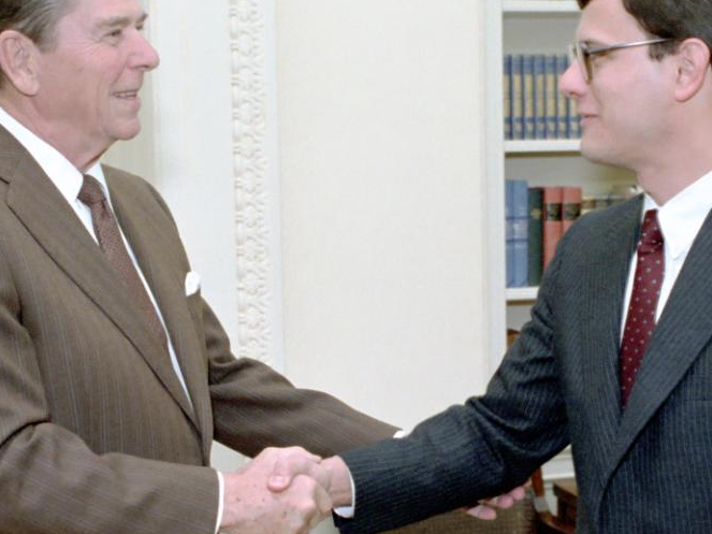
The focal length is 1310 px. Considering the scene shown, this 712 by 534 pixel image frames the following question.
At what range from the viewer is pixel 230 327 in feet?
11.1

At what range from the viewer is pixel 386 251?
3540 mm

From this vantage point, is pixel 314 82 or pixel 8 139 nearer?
pixel 8 139

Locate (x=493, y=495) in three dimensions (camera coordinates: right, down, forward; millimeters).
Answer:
(254, 422, 2405)

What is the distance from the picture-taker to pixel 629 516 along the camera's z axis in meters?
1.84

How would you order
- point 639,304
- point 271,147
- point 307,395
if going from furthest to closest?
point 271,147 > point 307,395 > point 639,304

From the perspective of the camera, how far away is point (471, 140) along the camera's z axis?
3.56 metres

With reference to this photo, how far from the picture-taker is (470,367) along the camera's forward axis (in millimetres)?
3621

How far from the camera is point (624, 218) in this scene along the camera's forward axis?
2060 mm

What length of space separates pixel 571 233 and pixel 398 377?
1.48 metres

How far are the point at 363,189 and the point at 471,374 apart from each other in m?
0.60

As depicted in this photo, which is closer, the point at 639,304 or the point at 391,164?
the point at 639,304

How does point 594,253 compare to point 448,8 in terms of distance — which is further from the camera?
point 448,8

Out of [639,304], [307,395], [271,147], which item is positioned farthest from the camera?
[271,147]

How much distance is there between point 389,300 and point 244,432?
1.08 m

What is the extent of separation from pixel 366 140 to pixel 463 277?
1.52ft

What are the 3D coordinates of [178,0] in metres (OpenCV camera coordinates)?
(-0.44, -0.66, 3.25)

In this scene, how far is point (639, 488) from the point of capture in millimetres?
1824

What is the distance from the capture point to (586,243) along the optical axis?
2092 millimetres

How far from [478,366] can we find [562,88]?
162 centimetres

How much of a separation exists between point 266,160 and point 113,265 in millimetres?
1346

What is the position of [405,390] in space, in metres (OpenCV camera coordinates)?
(0.14, 0.34, 3.58)

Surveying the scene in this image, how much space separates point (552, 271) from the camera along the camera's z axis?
2176mm
